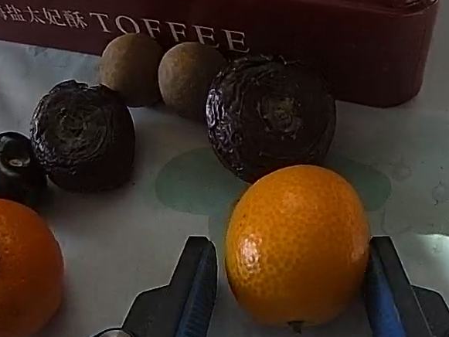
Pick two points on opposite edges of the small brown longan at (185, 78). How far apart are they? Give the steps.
True size ≈ 2.3 cm
Opposite edges: (173, 111), (199, 43)
Apparent size = sqrt((199 - 173)^2 + (111 - 43)^2) = 73 px
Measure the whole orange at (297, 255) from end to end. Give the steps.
True size ≈ 3.8 cm
Opposite edges: (297, 165), (297, 327)
Apparent size = 327 - 165 = 162 px
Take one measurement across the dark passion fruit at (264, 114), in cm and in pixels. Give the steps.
True size ≈ 3.6 cm
Opposite edges: (208, 130), (331, 96)
Apparent size = sqrt((331 - 208)^2 + (130 - 96)^2) = 128 px
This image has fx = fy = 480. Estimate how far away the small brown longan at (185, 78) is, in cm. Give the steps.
Depth = focal length * true size / apparent size = 480 * 2.3 / 73 = 15.1 cm
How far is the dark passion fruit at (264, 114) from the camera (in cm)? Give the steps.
Depth = focal length * true size / apparent size = 480 * 3.6 / 128 = 13.5 cm
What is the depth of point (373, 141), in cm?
14.8
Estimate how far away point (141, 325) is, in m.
0.083
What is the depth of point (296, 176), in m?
0.111
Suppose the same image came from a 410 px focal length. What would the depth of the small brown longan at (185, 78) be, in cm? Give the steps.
Depth = focal length * true size / apparent size = 410 * 2.3 / 73 = 12.9 cm
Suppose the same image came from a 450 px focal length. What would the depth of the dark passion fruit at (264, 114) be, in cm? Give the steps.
Depth = focal length * true size / apparent size = 450 * 3.6 / 128 = 12.7 cm
